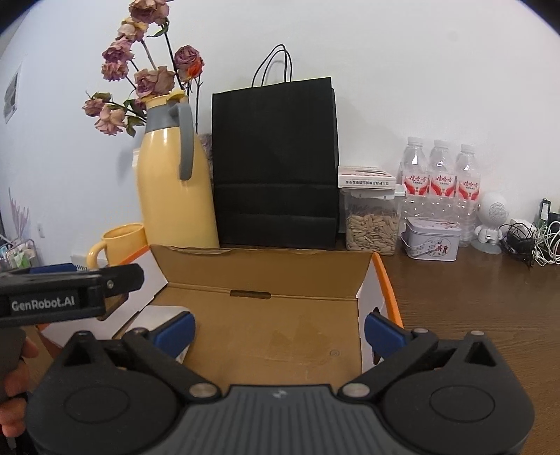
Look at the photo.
> Q: distance between the surface at (151,183) and the surface at (124,345), in cm? Round it.
Around 38 centimeters.
> Work out how far the surface at (309,69) is from the surface at (168,147). I need it in cm. Round it.
Around 36 centimeters.
> depth of the surface at (189,119)
I need it in cm. Round it.
Around 34 centimeters.
> What's the distance to the surface at (296,122) from the camera position, in cm? Round it.
Around 43 centimeters.
> Is the surface at (151,183) less than 20 centimeters from the camera? True or false?
False.
> how far away is the surface at (124,345) from the camera in this shot
I need it in cm. Round it.
Around 8 centimeters.
